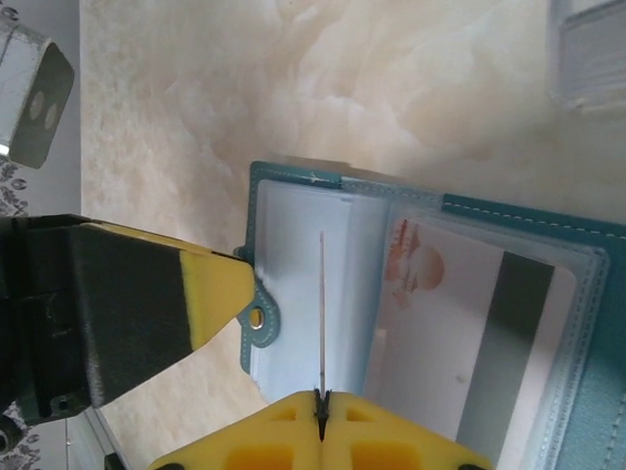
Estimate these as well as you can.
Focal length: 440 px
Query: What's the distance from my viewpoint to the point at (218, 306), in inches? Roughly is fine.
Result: I'd say 6 inches.
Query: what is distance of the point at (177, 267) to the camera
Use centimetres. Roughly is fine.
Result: 15 centimetres, roughly.
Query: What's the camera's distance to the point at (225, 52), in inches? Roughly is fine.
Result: 9 inches.
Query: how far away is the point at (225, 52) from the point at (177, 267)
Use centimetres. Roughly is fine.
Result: Estimated: 13 centimetres.
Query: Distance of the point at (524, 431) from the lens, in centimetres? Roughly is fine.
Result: The camera is 11 centimetres from the point at (524, 431).
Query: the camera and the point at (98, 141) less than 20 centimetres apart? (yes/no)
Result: no
